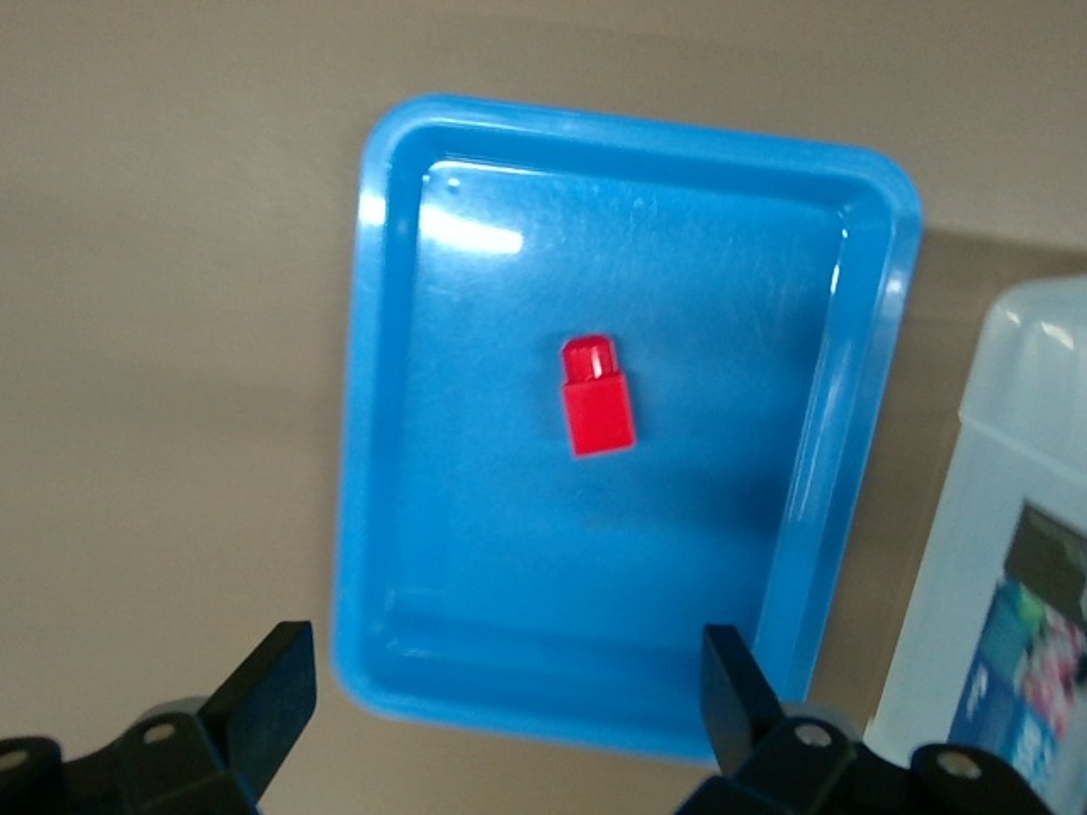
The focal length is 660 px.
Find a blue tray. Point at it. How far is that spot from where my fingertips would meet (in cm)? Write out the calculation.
Where the fingertips would meet: pixel (507, 663), depth ≈ 16.4 cm
Blue tray: pixel (530, 590), depth ≈ 38.2 cm
Forward = object depth - fingertip depth = 38.2 - 16.4 = 21.8 cm
Right of the fingertips ≈ 0.0 cm
Down from the fingertips ≈ 3.9 cm
Straight-line distance = √(forward² + right² + down²) = √(21.8² + 0.0² + 3.9²) = 22.1 cm
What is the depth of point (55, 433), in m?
0.37
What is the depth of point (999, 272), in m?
0.33
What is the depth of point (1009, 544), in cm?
28.4
